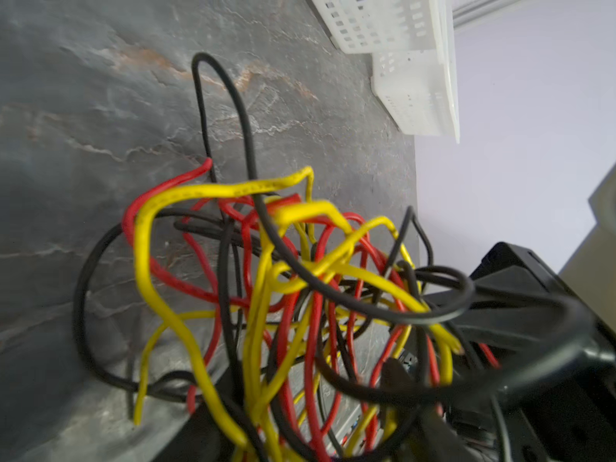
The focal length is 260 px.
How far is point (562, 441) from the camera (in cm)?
11.9
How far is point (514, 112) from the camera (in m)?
0.625
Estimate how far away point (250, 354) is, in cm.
7.3
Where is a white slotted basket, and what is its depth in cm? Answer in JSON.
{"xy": [370, 26], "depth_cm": 24.5}
